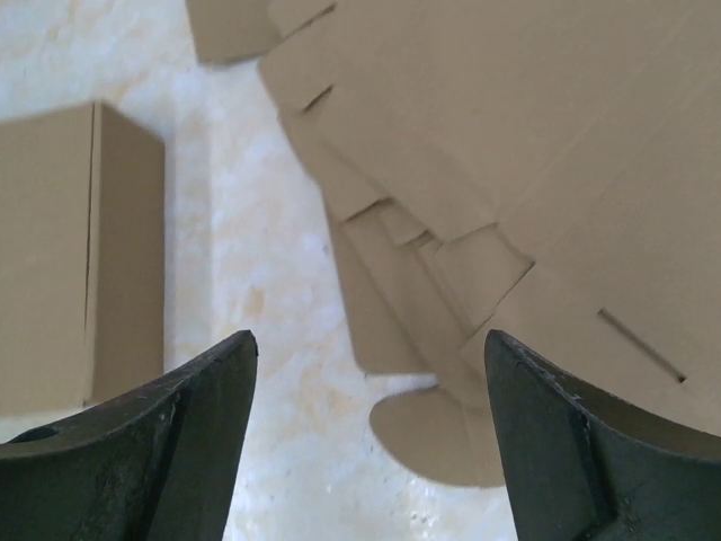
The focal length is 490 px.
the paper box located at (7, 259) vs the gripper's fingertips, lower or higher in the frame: higher
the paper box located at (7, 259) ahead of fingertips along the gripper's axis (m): 0.112
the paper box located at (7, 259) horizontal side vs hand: left
